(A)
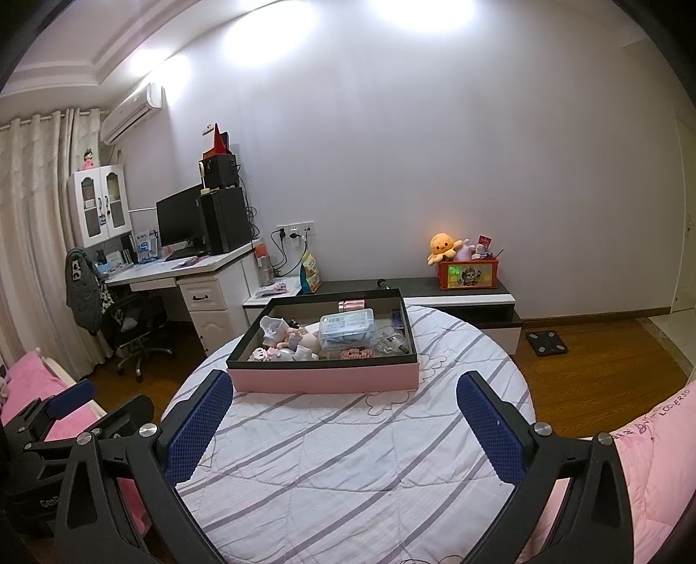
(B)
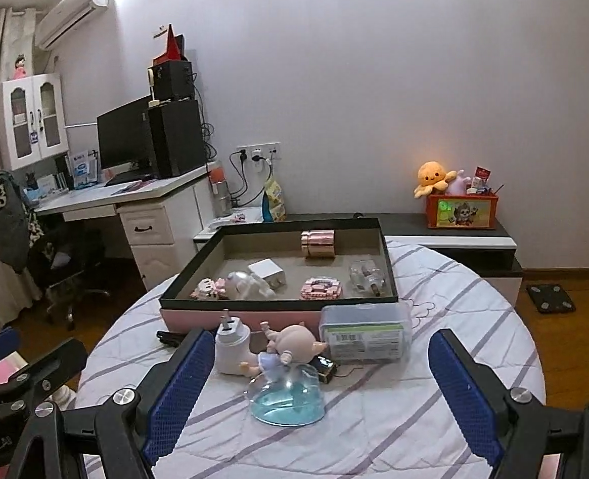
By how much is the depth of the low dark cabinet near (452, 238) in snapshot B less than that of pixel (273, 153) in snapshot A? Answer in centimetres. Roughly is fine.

26

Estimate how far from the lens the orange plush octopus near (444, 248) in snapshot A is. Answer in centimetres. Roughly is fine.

133

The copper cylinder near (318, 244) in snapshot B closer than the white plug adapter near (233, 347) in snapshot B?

no

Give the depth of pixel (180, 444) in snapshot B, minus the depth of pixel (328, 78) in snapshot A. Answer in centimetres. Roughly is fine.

-98

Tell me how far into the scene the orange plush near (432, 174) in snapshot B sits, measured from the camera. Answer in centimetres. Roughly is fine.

126

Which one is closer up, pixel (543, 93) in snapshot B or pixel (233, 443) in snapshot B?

pixel (233, 443) in snapshot B

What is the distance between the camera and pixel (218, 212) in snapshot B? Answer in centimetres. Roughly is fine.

167

